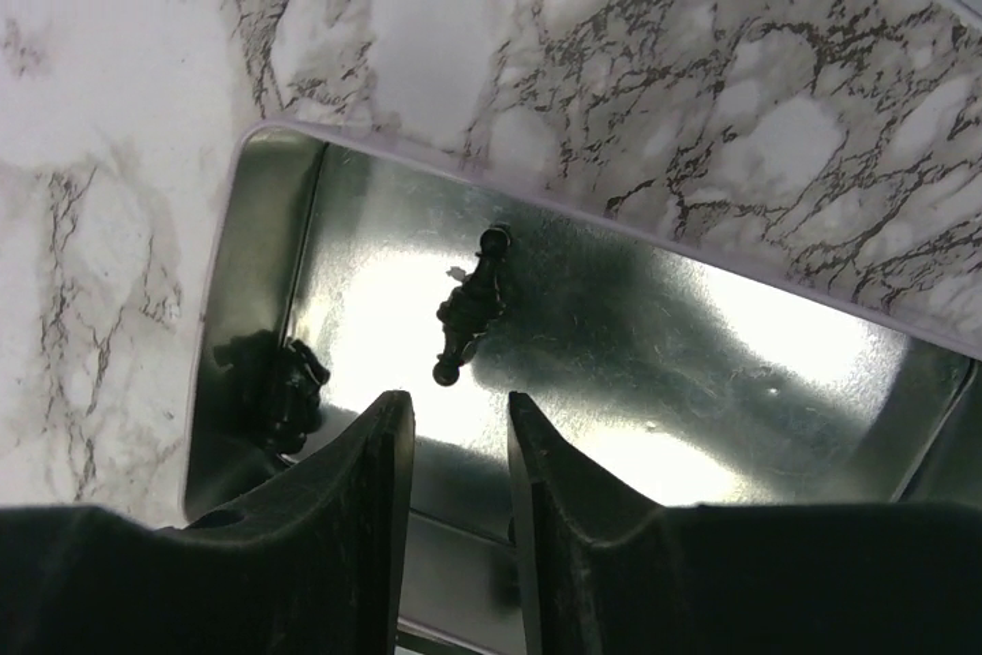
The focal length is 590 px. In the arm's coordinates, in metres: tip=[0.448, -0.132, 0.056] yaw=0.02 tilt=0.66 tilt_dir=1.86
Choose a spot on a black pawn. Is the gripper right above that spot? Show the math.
Black pawn: pixel (473, 307)
Going straight down, the gripper lands at: (485, 366)
Error right in the picture: about -0.001 m
Error up in the picture: about 0.021 m
Picture right, in the arm's axes = (cos(yaw), sin(yaw)) = (cos(0.02), sin(0.02)) = (1.000, 0.020)
Picture up, in the arm's axes = (-sin(yaw), cos(yaw)) = (-0.020, 1.000)
Move = error right * picture right + error up * picture up = -0.001 * (1.000, 0.020) + 0.021 * (-0.020, 1.000) = (-0.001, 0.021) m
Goal = tip + move = (0.448, -0.132) + (-0.001, 0.021) = (0.447, -0.111) m
Length of the move = sqrt((-0.001)^2 + 0.021^2) = 0.021 m
Lined up (within 0.02 m)? 0.021 >= 0.02, so no
